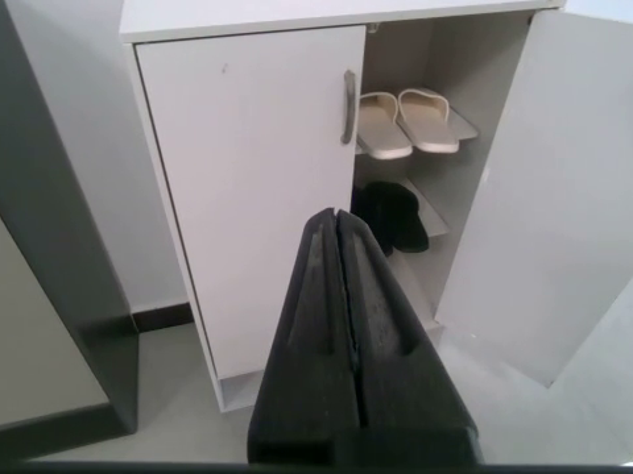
[request] Farther one, the surface at (583, 353) or the closed door at (248, 171)?
[reply] The surface at (583, 353).
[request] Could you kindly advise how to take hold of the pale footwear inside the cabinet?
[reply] Please grip each one gently by its edge or upper strap and lift it clear of the shelf before pulling it out.
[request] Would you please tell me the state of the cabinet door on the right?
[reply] It is wide open
[request] How far into the scene is the surface at (0, 447), counting from the camera?
[reply] 84.3cm.
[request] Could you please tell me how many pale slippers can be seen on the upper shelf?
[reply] Two pale slippers
[request] Could you estimate how far the surface at (433, 212) is from the camera?
[reply] 95.0cm.
